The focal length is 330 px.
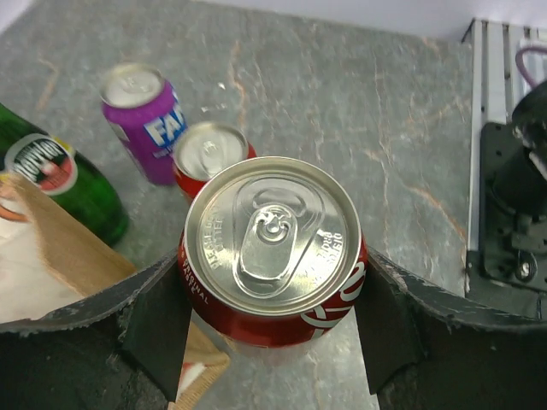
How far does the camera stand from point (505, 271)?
0.983 ft

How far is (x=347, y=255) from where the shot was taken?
0.335 feet

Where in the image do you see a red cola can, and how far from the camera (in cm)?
[271, 248], 9.9 cm

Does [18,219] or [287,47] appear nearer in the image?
[18,219]

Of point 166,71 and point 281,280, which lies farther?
point 166,71

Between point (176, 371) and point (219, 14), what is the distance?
55.5 centimetres

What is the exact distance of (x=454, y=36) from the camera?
533 mm

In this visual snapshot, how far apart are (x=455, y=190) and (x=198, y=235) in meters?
0.33

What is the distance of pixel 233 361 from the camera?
27.5 centimetres

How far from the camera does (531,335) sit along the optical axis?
0.04 metres

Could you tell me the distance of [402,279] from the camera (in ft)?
0.32

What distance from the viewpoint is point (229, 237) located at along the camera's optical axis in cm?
10.4

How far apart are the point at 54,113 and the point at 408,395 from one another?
49.6 centimetres

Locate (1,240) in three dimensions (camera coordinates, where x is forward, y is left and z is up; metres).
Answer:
(0.194, 0.164, -0.021)

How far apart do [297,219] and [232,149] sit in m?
0.15

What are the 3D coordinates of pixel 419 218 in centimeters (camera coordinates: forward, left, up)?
(34.0, -14.3, -1.4)

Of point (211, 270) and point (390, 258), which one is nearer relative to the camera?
point (211, 270)

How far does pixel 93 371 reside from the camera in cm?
6.0
